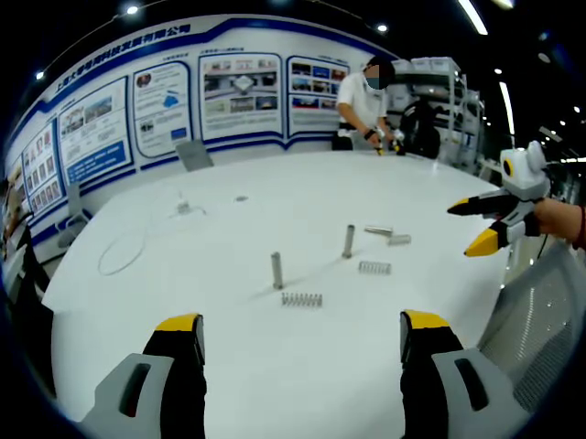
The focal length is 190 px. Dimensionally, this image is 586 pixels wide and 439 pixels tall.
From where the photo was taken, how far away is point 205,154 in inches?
57.52

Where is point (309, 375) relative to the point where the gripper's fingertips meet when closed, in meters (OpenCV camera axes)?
(0.007, 0.094, 0.037)

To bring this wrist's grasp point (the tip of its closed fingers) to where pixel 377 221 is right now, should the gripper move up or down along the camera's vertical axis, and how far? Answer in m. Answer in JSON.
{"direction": "up", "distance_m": 0.065}

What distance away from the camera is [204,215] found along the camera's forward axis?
1.512 feet

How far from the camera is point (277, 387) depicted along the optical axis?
141mm

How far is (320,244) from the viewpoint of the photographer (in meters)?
0.349

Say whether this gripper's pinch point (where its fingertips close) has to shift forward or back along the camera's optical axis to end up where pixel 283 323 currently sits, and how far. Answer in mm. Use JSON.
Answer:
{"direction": "forward", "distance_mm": 96}

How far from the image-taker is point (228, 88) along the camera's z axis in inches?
63.81

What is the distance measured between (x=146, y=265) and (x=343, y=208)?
0.468 metres

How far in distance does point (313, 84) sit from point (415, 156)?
1583 mm

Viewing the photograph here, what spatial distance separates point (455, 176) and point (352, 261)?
3.680 ft

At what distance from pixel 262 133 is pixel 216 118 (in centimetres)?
57.4

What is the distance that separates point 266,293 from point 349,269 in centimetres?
13.1

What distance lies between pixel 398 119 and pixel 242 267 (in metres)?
2.797

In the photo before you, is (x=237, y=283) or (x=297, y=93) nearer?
(x=237, y=283)

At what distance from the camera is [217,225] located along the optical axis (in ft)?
1.356

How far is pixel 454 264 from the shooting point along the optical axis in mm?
274

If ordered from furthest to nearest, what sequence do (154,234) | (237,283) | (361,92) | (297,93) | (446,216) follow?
(297,93), (361,92), (446,216), (154,234), (237,283)

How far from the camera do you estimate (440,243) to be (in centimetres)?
33.2

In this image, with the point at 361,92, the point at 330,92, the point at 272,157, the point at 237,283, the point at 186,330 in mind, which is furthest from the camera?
the point at 330,92

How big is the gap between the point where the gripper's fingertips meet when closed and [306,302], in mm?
132

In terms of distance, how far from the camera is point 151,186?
754mm

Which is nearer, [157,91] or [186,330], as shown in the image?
[186,330]

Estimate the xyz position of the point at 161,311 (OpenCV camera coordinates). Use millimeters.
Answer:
(-197, 125, 207)

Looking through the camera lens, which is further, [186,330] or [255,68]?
[255,68]

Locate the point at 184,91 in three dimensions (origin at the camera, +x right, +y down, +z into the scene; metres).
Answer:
(-1.196, -1.390, 1.415)

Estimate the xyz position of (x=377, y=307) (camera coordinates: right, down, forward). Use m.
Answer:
(0.103, 0.109, 0.223)
